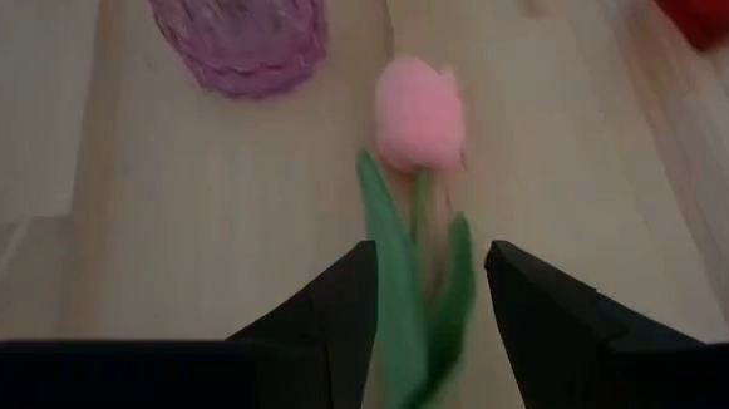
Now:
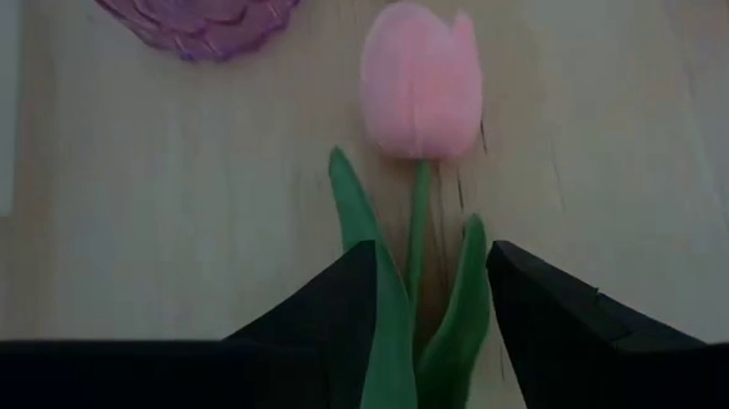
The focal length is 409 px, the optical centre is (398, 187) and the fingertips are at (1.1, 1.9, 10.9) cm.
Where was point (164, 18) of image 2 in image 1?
[227, 60]
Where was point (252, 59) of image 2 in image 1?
[283, 100]
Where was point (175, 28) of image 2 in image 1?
[233, 69]
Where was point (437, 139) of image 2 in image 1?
[434, 151]
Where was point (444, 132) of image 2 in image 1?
[440, 146]
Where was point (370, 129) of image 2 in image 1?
[382, 145]
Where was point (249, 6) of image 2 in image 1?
[290, 57]
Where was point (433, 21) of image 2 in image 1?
[428, 69]
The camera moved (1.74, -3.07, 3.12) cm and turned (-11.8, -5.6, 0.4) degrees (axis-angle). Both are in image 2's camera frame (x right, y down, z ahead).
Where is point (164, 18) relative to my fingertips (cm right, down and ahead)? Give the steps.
In image 1: (227, 60)
Lens distortion: small
Corrected for the turn = (227, 60) rotated by (11.8, 5.6, -0.4) degrees = (258, -32)
Disparity in x = 258 - 164 = 94 px
Pixels from centre = 258 - 398 = -140 px
Depth = (focal length × move right - pixels from centre × move ahead) / disparity = (409 × 1.74 - (-140) × 3.12) / 94 = (711.66 - (-436.8)) / 94 = 1148.46 / 94 = 12.2 cm
Right of the camera = (x - centre x) × depth / focal length = (164 - 398) × 12.2 / 409 = -7.0 cm
Down from the camera = (y - centre y) × depth / focal length = (18 - 187) × 12.2 / 409 = -5.0 cm
From the fingertips = (right, down, depth) - fingertips = (-7.0, -5.0, 12.2) - (1.1, 1.9, 10.9) = (-8.1, -6.9, 1.3) cm
Between the fingers? no
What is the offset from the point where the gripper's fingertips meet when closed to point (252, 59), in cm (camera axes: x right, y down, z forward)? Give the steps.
In image 1: (283, 100)
Lens distortion: small
Corrected for the turn = (283, 100) rotated by (11.8, 5.6, -0.4) degrees = (318, 10)
Disparity in x = 318 - 252 = 66 px
Pixels from centre = 318 - 398 = -80 px
Depth = (focal length × move right - pixels from centre × move ahead) / disparity = (409 × 1.74 - (-80) × 3.12) / 66 = (711.66 - (-249.6)) / 66 = 961.26 / 66 = 14.6 cm
Right of the camera = (x - centre x) × depth / focal length = (252 - 398) × 14.6 / 409 = -5.2 cm
Down from the camera = (y - centre y) × depth / focal length = (59 - 187) × 14.6 / 409 = -4.6 cm
From the fingertips = (right, down, depth) - fingertips = (-5.2, -4.6, 14.6) - (1.1, 1.9, 10.9) = (-6.3, -6.5, 3.7) cm
Between the fingers? no
